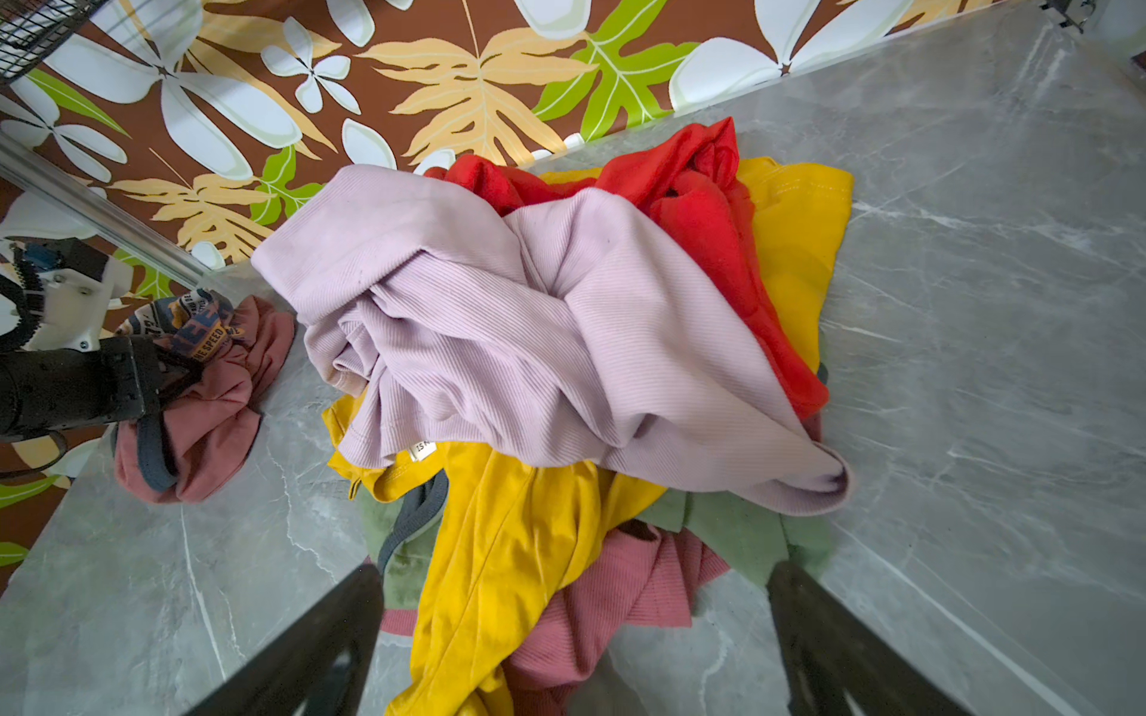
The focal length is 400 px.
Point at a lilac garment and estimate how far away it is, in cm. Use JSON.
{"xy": [543, 334], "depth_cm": 18.0}
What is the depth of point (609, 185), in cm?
27.8
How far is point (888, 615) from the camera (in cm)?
19.4
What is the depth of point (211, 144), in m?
0.54
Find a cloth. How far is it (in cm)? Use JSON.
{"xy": [209, 419], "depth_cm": 40.4}
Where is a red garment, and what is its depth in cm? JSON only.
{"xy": [710, 197], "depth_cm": 23.7}
